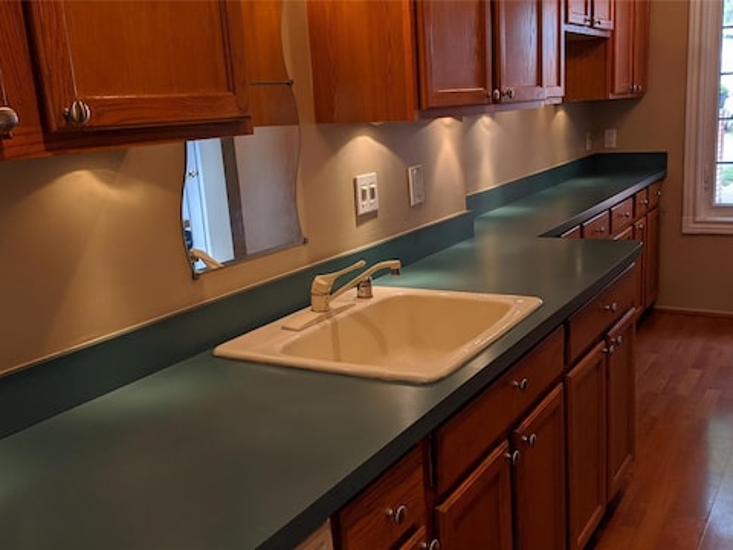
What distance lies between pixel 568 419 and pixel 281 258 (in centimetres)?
86

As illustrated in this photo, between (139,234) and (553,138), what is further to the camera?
(553,138)

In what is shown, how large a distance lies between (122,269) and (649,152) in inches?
157

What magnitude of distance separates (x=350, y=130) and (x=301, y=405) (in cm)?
104

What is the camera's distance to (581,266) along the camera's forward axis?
2203 mm

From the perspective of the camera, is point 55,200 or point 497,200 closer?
point 55,200

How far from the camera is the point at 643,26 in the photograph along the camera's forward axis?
445cm

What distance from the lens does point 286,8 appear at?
6.27 ft

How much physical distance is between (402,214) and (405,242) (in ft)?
0.30

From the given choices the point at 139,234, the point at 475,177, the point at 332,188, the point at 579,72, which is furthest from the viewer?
the point at 579,72

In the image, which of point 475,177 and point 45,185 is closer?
point 45,185

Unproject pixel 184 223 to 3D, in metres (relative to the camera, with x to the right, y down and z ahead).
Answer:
(-0.39, -0.11, 1.64)

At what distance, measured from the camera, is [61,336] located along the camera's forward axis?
140 centimetres

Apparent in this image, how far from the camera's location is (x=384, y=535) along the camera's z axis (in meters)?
1.23

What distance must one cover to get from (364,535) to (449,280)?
1080 mm

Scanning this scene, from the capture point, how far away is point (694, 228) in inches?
182

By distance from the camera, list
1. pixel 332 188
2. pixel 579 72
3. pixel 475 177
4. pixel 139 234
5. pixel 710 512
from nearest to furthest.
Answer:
pixel 139 234 → pixel 332 188 → pixel 710 512 → pixel 475 177 → pixel 579 72

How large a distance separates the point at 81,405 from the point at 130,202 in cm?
40

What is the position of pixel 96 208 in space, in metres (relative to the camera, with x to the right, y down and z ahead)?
(-0.50, -0.12, 1.44)

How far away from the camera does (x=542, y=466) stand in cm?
183

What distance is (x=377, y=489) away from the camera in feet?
3.92

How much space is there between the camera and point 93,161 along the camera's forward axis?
56.6 inches

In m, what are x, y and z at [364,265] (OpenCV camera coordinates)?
(-0.01, -0.03, 2.05)
